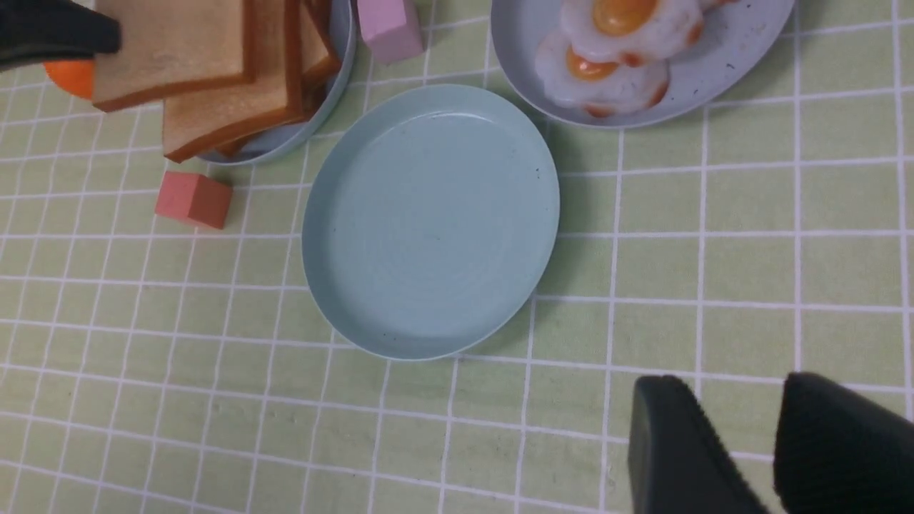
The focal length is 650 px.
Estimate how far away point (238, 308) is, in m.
0.485
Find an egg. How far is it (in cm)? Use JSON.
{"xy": [604, 88], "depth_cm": 40.0}
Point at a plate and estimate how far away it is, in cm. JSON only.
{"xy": [430, 229], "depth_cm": 43.3}
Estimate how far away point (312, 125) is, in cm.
47.7
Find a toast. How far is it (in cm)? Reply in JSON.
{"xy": [186, 54], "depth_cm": 44.0}
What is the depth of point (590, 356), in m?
0.374
